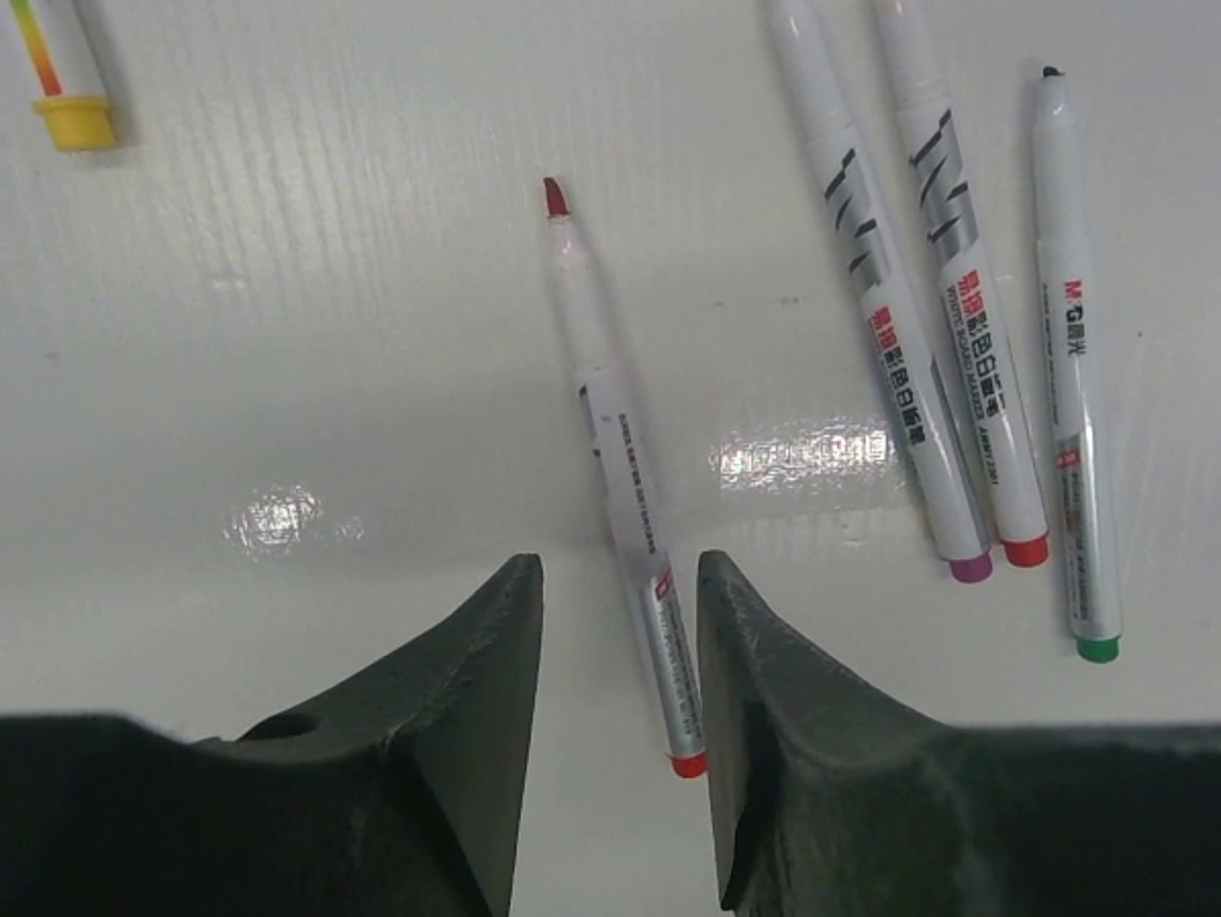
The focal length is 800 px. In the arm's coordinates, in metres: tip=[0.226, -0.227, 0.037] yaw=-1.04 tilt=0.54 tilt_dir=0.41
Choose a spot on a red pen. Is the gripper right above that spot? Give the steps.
Red pen: pixel (623, 489)
Where the gripper would land: (617, 527)
Error right in the image ≈ 0.002 m
Error up in the image ≈ 0.009 m
Image right, in the arm's axes = (cos(yaw), sin(yaw)) = (cos(-1.04), sin(-1.04)) = (0.506, -0.862)
Image up, in the arm's axes = (-sin(yaw), cos(yaw)) = (0.862, 0.506)
Move = error right × image right + error up × image up = 0.002 × (0.506, -0.862) + 0.009 × (0.862, 0.506) = (0.009, 0.003) m
New position = tip + move = (0.226, -0.227) + (0.009, 0.003) = (0.235, -0.224) m
Length of the move = √(0.009² + 0.003²) = 0.009 m
Lined up (within 0.02 m)? 0.009 < 0.02, so yes
